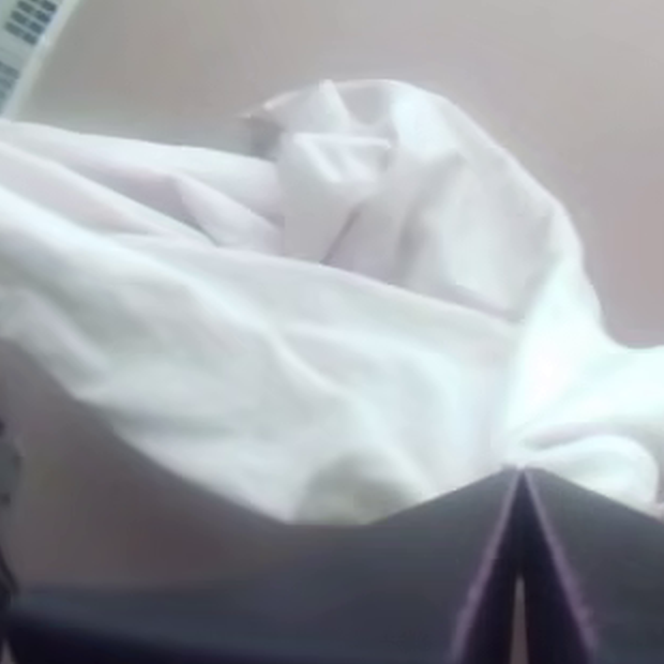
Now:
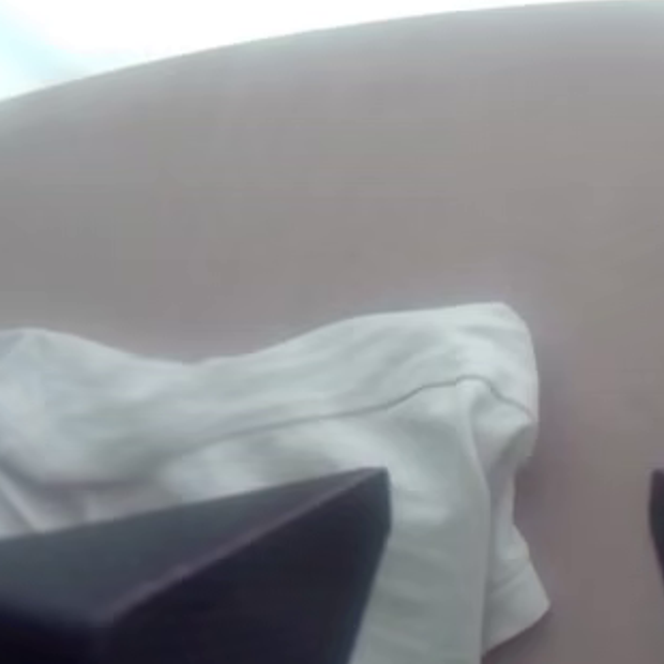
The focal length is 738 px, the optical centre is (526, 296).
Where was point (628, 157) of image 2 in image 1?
out of view
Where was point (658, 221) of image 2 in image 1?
out of view
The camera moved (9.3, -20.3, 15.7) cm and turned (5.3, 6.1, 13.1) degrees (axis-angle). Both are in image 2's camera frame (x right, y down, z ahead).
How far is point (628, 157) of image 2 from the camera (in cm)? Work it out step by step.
Match in image 1: out of view, so can't triangulate
Estimated depth ≈ 23.6 cm
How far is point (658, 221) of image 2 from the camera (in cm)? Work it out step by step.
Match in image 1: out of view, so can't triangulate
Estimated depth ≈ 22.7 cm
